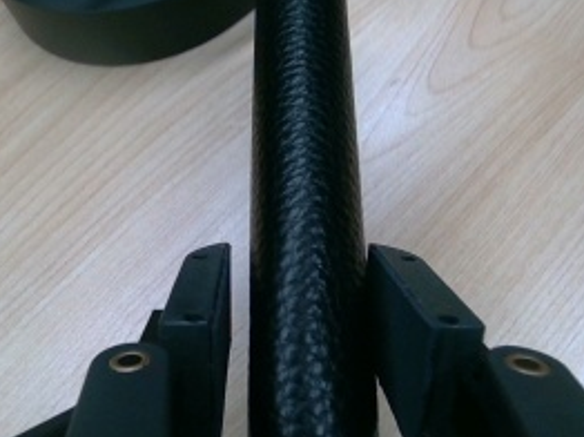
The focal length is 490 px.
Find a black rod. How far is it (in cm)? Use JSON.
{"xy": [313, 391], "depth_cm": 8.3}
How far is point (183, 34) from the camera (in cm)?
21.9
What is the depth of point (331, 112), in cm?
10.7
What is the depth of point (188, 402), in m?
0.080
